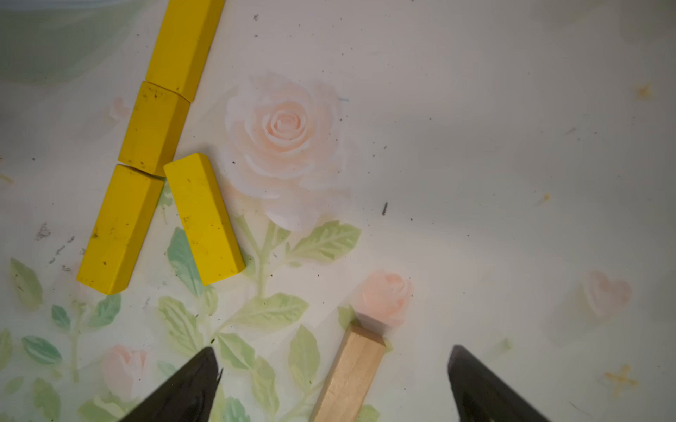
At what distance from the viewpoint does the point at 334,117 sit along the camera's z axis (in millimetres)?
191

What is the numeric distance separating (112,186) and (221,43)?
0.135 metres

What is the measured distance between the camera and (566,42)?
18.6 cm

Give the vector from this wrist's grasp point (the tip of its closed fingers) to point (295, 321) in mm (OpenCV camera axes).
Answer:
(-31, 28, 101)

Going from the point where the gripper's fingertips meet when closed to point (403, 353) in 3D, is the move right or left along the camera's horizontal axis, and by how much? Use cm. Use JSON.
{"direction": "right", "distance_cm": 5.9}

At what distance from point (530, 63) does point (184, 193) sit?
286mm

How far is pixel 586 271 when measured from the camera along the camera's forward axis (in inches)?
7.50

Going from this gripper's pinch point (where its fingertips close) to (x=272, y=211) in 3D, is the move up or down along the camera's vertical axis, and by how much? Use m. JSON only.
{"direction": "up", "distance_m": 0.057}

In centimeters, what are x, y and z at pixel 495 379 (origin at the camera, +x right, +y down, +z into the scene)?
(5.1, 4.6, 7.4)

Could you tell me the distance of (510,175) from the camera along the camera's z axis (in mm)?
189

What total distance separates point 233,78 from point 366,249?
0.169 meters

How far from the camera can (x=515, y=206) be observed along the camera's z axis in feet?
0.623

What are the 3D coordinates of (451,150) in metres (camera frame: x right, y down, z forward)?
(0.096, -0.052, 0.190)

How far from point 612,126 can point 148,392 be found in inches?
16.91

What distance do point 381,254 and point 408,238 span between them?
0.084 ft

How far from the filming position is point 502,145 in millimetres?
189

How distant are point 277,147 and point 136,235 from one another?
0.419ft

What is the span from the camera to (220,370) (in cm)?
19.9

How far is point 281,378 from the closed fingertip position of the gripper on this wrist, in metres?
0.134

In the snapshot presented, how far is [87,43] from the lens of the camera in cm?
19.4

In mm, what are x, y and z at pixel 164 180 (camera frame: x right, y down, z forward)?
(-137, -30, 194)

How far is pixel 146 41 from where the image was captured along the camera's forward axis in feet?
0.636
